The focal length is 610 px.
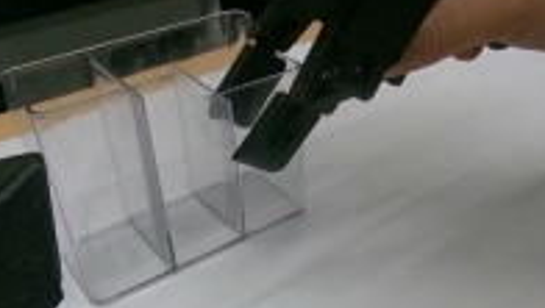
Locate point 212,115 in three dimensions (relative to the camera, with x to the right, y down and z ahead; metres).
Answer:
(-0.027, -0.017, 0.282)

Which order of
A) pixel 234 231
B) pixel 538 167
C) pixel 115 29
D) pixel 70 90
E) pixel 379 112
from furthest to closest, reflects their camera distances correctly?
pixel 115 29, pixel 379 112, pixel 538 167, pixel 234 231, pixel 70 90

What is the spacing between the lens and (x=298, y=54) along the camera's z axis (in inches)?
22.63

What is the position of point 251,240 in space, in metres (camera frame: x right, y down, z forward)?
(-0.011, 0.047, 0.324)

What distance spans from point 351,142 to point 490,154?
8.9 centimetres

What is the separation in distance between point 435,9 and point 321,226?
13.2cm

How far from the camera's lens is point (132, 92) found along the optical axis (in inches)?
10.08

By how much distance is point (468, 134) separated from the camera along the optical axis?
16.03 inches

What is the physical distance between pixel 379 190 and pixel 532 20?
0.136m

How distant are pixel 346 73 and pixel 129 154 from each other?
10.0cm

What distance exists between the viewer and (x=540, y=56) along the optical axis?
51.6 cm

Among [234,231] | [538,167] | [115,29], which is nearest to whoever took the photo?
[234,231]

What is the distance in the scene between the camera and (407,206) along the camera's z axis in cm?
34.0

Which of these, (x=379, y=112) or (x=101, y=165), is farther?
(x=379, y=112)

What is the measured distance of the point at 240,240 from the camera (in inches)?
12.78

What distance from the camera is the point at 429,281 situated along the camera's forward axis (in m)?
0.284

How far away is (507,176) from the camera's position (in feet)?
1.175

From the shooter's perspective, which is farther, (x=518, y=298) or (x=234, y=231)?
(x=234, y=231)

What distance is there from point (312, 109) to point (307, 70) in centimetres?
1.7

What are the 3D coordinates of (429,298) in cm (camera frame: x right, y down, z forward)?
(7.3, 6.7, 27.4)

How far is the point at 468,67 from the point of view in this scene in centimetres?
50.8

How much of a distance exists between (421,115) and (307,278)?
0.629 ft

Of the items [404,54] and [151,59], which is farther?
[151,59]
